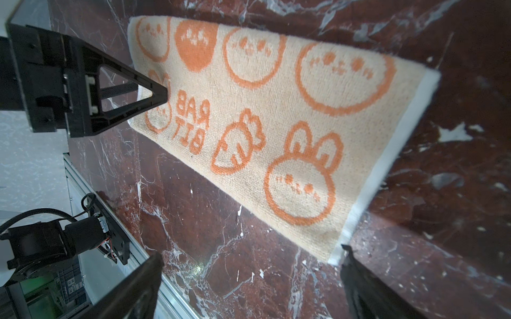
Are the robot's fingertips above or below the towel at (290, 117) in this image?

below

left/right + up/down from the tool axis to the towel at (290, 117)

right 30 mm, up 57 mm

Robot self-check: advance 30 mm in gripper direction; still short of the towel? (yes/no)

yes

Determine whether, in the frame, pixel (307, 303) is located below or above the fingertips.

below

